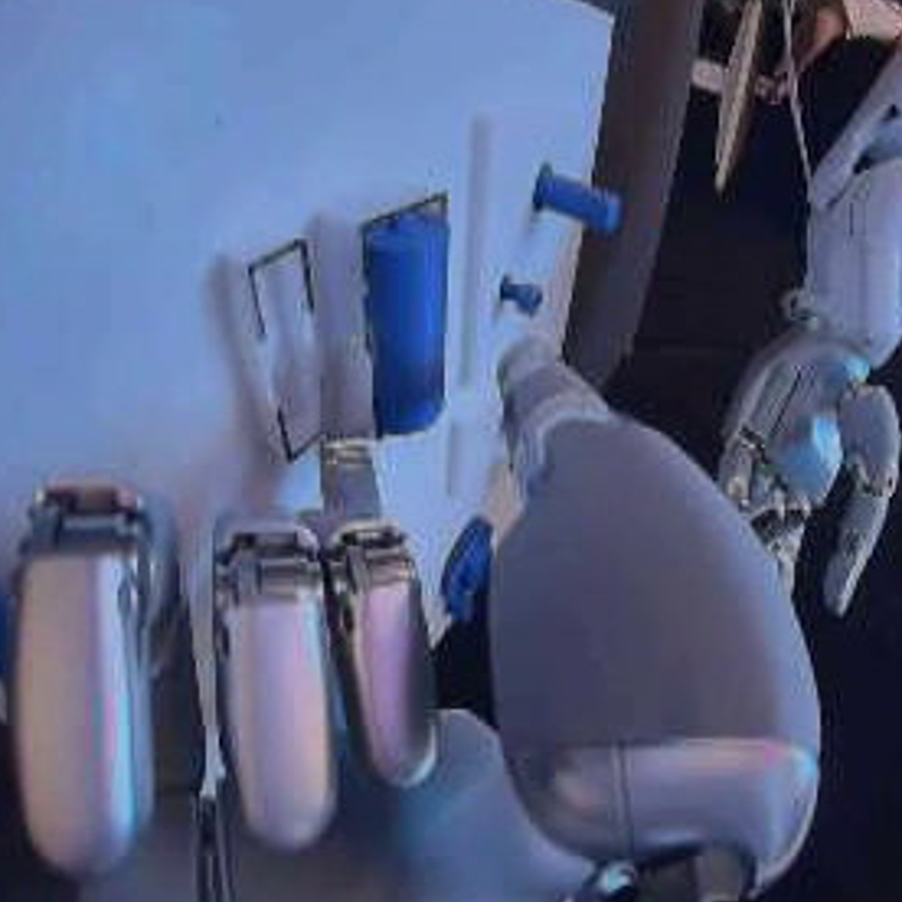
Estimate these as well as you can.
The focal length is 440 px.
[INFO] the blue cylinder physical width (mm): 27
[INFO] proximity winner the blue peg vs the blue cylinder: blue cylinder
